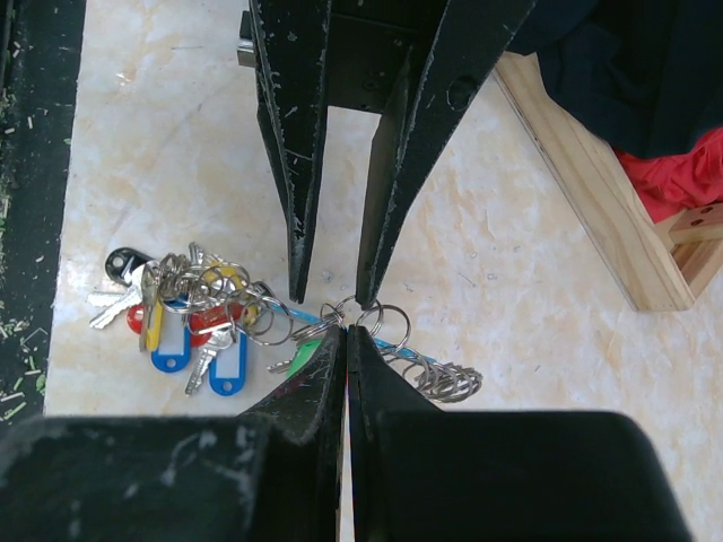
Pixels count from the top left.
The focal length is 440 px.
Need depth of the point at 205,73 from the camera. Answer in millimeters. 296 millimeters
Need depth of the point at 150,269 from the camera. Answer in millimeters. 267 millimeters
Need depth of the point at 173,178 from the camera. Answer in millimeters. 282 millimeters
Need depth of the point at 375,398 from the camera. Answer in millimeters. 86 millimeters
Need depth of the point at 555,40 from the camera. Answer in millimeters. 333 millimeters
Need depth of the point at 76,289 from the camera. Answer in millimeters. 255 millimeters
